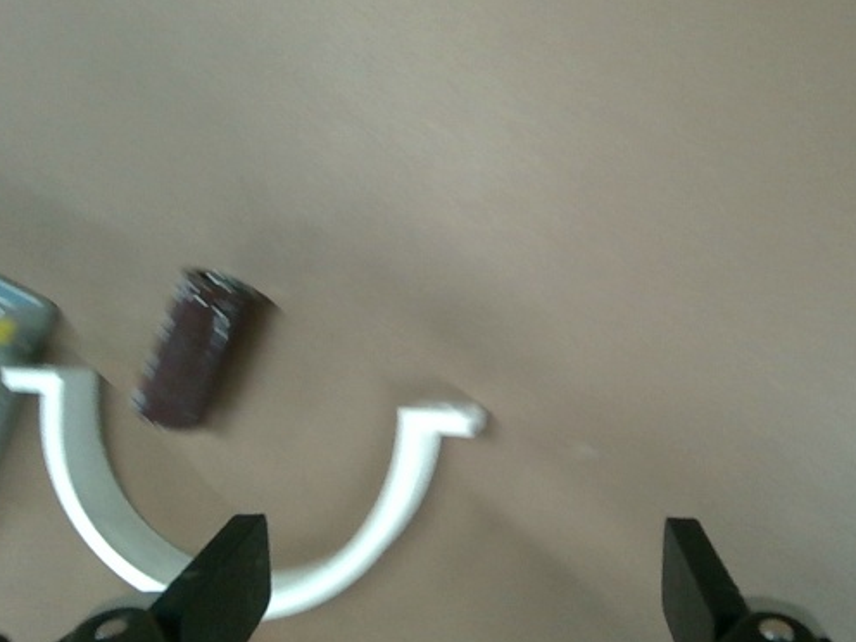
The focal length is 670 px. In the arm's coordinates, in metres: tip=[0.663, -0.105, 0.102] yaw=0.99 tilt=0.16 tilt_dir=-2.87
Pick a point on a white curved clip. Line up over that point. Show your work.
White curved clip: pixel (144, 560)
Where the gripper would land: (514, 460)
Error right in the image ~ -0.153 m
Error up in the image ~ -0.041 m
Image right, in the arm's axes = (cos(yaw), sin(yaw)) = (cos(0.99), sin(0.99)) = (0.549, 0.836)
Image up, in the arm's axes = (-sin(yaw), cos(yaw)) = (-0.836, 0.549)
Move = error right * image right + error up * image up = -0.153 * (0.549, 0.836) + (-0.041) * (-0.836, 0.549) = (-0.050, -0.150) m
New position = tip + move = (0.663, -0.105) + (-0.050, -0.150) = (0.613, -0.255) m
Distance to move = sqrt((-0.050)**2 + (-0.150)**2) = 0.158 m
Lined up before moving (within 0.02 m)? 0.158 >= 0.02, so no
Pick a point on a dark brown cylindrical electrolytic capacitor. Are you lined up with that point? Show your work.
Dark brown cylindrical electrolytic capacitor: pixel (213, 302)
Where the gripper would land: (514, 460)
Error right in the image ~ -0.116 m
Error up in the image ~ 0.065 m
Image right, in the arm's axes = (cos(yaw), sin(yaw)) = (cos(0.99), sin(0.99)) = (0.549, 0.836)
Image up, in the arm's axes = (-sin(yaw), cos(yaw)) = (-0.836, 0.549)
Move = error right * image right + error up * image up = -0.116 * (0.549, 0.836) + 0.065 * (-0.836, 0.549) = (-0.118, -0.061) m
New position = tip + move = (0.663, -0.105) + (-0.118, -0.061) = (0.545, -0.166) m
Distance to move = sqrt((-0.118)**2 + (-0.061)**2) = 0.133 m
Lined up (within 0.02 m)? 0.133 >= 0.02, so no
